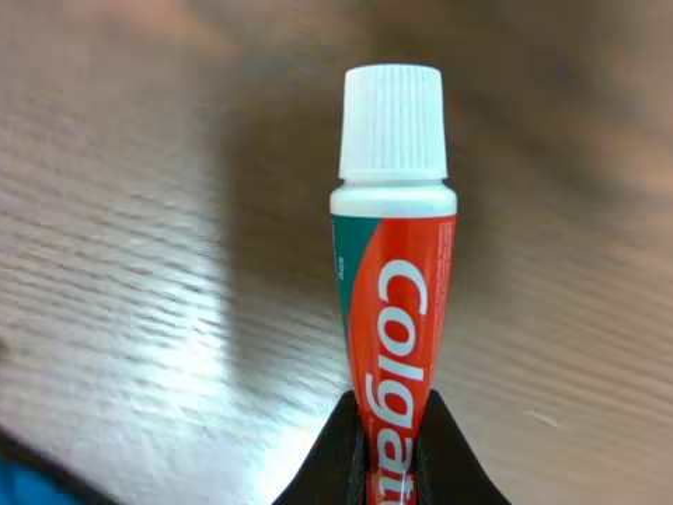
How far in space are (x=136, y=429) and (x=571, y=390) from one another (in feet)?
0.39

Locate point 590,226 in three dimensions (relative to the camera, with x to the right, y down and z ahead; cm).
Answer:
(6.7, -0.7, 11.4)

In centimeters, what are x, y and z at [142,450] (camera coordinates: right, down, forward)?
(-5.0, 5.1, 12.2)

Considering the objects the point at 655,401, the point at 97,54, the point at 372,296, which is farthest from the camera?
the point at 655,401

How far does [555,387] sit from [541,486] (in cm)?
3.3

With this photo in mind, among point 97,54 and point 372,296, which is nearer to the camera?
point 372,296

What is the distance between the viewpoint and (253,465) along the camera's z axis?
4.89 inches

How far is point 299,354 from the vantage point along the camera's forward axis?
0.388 ft

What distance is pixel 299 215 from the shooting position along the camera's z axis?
4.34 inches

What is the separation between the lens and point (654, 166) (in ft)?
0.36

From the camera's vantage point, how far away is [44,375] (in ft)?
0.38

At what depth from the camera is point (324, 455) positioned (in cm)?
7.1

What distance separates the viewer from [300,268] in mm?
113

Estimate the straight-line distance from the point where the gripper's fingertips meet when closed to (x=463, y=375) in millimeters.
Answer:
38

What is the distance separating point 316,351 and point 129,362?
1.79 inches

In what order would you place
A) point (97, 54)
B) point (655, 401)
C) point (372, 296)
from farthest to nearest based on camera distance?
point (655, 401) → point (97, 54) → point (372, 296)

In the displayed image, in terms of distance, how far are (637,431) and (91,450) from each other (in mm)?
153

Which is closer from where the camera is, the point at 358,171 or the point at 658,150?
the point at 358,171

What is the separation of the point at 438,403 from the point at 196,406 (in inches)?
2.58

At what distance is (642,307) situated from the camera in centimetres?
12.0

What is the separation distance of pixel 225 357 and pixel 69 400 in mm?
39

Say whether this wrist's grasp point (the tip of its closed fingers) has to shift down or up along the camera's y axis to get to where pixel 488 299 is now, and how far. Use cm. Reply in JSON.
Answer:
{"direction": "up", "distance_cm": 2.1}

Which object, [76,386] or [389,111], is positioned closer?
[389,111]

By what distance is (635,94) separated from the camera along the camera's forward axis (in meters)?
0.11

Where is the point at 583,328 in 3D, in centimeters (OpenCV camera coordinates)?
(6.9, 2.1, 12.0)

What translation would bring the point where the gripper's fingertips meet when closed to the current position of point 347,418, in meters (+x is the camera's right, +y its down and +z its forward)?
(-0.006, -0.004, -0.012)

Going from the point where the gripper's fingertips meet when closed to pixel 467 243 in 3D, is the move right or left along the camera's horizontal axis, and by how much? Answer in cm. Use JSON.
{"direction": "right", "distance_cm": 2.5}
